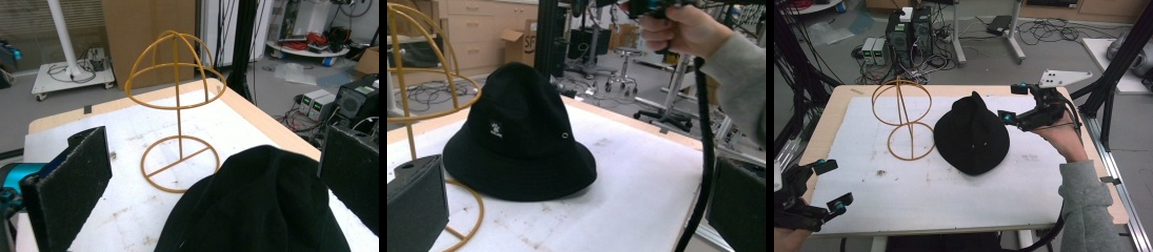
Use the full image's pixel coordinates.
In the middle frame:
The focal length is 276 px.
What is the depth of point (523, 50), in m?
2.99
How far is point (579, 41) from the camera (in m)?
3.76
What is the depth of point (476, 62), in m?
3.01
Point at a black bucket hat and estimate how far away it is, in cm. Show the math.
Pixel: (517, 136)
Edge pixels: (497, 198), (560, 98)
Span in the image = √((560 - 497)² + (198 - 98)²) = 118 px
True span ≈ 19.3 cm
Distance = focal length × true span / span in the image = 276 × 19.3 / 118 = 45.1 cm
